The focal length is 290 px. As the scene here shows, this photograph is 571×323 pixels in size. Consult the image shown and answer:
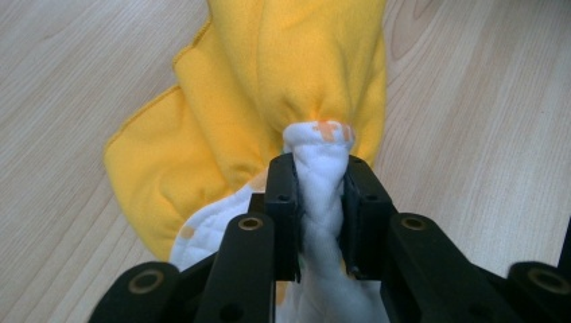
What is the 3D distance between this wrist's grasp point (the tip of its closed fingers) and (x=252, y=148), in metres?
0.028

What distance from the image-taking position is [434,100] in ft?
0.632

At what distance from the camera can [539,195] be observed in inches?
6.94

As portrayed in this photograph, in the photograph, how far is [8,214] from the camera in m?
0.172

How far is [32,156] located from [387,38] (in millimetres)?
246

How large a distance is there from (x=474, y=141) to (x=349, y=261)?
5.94 inches

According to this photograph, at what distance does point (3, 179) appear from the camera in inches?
7.01

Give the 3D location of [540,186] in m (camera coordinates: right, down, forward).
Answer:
(0.156, 0.015, 0.178)

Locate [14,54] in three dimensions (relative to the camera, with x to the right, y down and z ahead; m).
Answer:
(-0.188, -0.074, 0.202)

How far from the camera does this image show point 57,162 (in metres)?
0.181

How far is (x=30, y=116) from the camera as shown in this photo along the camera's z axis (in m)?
0.189

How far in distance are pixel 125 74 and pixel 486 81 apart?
245 millimetres

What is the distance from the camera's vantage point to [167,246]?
14.5 cm

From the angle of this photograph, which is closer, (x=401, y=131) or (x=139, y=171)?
(x=139, y=171)

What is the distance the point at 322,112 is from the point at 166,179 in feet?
0.286

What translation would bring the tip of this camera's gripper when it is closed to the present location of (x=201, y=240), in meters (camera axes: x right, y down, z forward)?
(-0.044, 0.024, 0.004)

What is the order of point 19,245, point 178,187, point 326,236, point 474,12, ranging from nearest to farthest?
point 326,236
point 178,187
point 19,245
point 474,12

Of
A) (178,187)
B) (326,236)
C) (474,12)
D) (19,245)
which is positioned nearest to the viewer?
(326,236)

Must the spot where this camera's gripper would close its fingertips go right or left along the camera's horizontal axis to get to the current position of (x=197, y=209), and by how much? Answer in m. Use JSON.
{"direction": "left", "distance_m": 0.050}

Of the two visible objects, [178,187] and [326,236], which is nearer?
[326,236]

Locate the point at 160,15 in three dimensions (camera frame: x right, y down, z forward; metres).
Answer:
(-0.090, -0.106, 0.210)

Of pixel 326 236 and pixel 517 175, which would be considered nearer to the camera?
pixel 326 236

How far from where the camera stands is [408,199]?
6.89 inches

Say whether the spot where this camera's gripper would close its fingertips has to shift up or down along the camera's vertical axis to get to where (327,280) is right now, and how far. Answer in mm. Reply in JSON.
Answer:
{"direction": "down", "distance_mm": 26}

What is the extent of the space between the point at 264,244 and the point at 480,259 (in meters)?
0.160

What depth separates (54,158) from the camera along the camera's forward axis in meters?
0.182
